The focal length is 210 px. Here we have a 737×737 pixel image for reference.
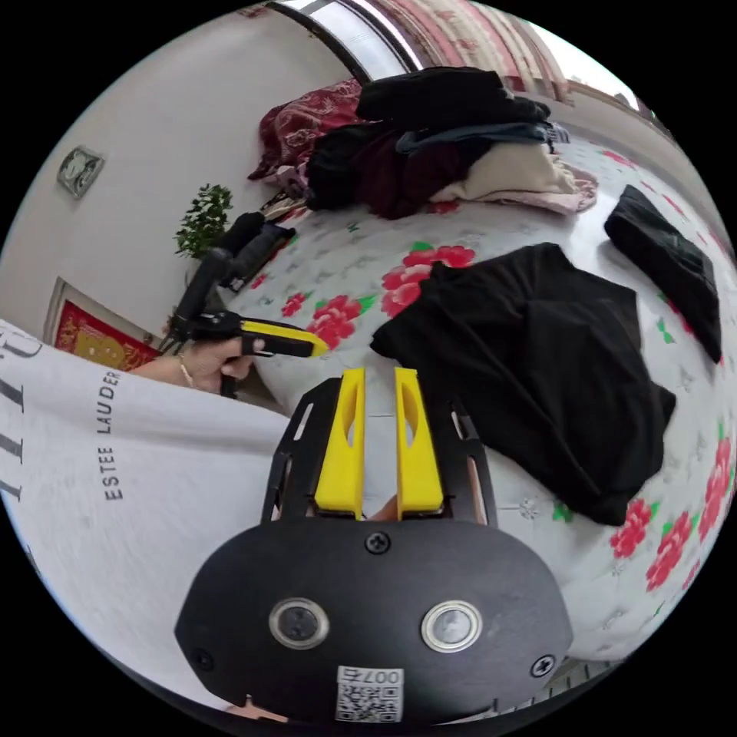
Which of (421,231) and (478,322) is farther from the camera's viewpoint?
(421,231)

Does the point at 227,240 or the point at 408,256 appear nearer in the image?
the point at 408,256

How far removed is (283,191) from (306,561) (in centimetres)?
190.6

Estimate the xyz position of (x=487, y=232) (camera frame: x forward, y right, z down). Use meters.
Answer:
(0.374, 0.265, -0.321)

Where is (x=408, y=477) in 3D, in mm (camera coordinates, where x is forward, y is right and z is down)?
(65, 13, 33)

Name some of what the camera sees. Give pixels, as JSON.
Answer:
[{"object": "black short sleeve", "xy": [537, 354]}]

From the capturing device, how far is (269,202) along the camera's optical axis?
1.18 metres

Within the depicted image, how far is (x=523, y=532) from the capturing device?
0.17 meters

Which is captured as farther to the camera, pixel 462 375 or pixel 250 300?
pixel 250 300

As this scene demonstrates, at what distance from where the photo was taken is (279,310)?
584 mm

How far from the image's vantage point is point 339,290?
1.623 ft

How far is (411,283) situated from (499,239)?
22.7 cm

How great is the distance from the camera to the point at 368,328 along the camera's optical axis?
0.40 meters

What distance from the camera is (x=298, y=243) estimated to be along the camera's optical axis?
0.74m

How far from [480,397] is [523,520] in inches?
6.36

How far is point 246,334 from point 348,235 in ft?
1.81

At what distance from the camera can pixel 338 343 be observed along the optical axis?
0.42m

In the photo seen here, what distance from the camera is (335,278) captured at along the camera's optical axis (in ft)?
1.72
